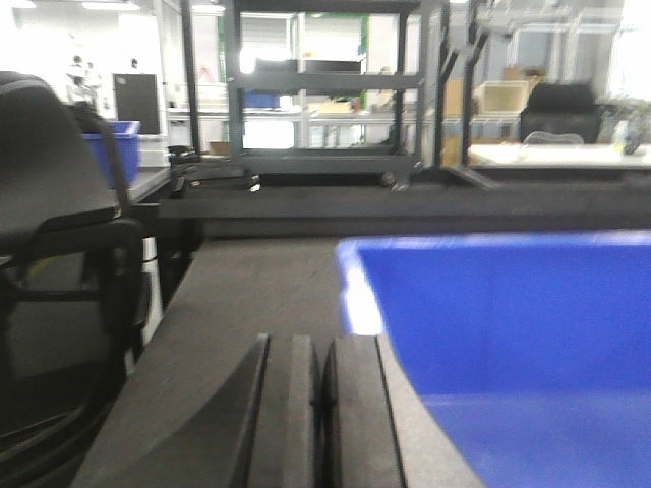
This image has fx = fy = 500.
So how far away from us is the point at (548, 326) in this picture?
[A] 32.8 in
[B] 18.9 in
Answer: B
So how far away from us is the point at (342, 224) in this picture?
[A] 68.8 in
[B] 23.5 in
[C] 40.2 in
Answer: C
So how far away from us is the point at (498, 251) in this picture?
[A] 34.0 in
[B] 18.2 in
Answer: B
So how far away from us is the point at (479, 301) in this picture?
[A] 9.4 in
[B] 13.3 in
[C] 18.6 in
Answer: C
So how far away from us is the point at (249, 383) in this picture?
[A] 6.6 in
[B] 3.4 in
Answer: B
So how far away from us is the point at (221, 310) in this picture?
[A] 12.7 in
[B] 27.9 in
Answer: B
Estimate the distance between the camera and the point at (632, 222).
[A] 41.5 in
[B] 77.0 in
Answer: A
